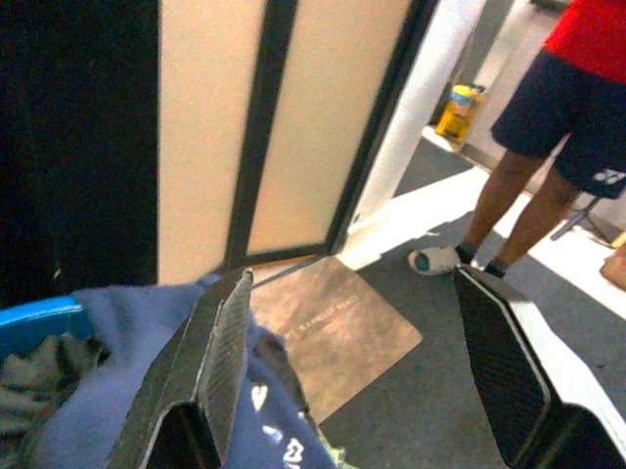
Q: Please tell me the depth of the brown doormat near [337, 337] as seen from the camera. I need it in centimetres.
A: 98.4 cm
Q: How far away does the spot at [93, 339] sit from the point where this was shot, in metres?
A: 0.316 m
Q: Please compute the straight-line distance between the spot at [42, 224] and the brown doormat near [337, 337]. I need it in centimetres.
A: 78.4 cm
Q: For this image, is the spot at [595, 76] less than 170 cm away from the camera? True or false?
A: true
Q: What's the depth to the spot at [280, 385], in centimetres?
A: 28.3 cm
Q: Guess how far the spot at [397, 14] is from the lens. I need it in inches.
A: 31.6 in
